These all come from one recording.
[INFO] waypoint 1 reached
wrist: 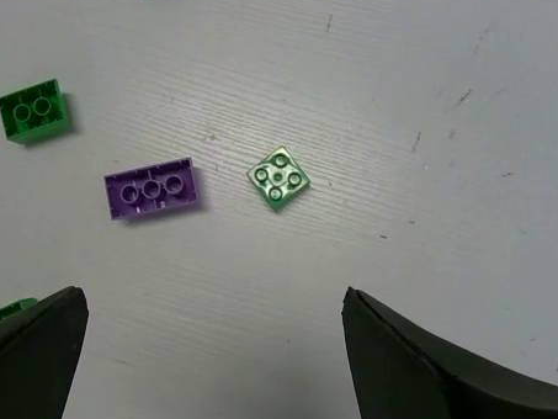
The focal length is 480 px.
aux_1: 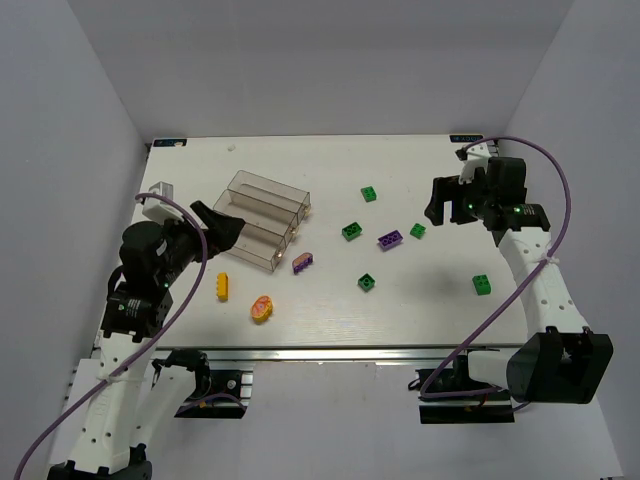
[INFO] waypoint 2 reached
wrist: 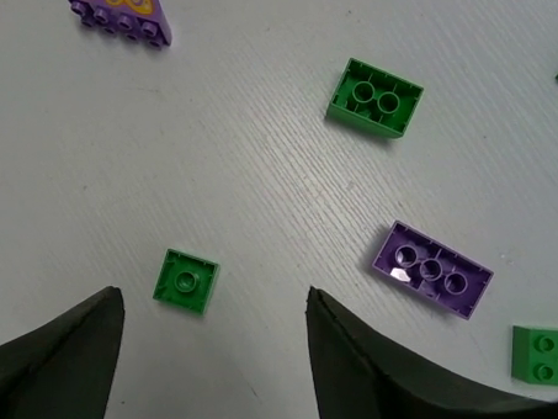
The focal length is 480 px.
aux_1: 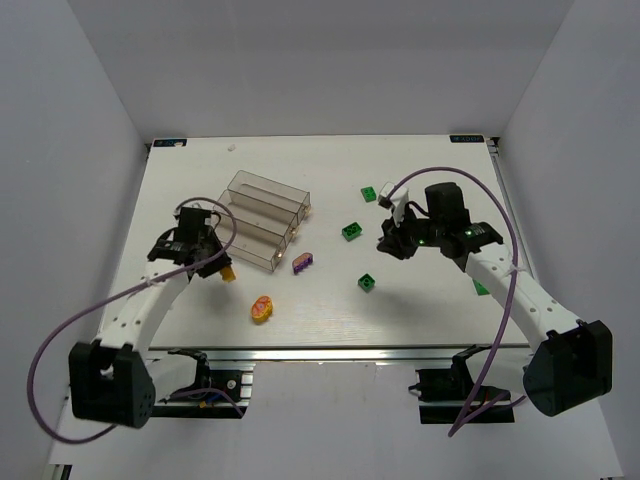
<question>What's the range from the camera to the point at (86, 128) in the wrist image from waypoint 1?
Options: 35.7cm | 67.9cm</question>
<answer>35.7cm</answer>
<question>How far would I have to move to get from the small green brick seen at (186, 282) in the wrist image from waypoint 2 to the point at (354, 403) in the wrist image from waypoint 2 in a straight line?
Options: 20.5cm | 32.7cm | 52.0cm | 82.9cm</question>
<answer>20.5cm</answer>
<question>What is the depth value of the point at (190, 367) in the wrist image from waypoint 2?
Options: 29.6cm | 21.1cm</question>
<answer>29.6cm</answer>
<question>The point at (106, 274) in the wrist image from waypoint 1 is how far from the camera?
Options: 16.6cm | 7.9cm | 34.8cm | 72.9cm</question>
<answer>34.8cm</answer>
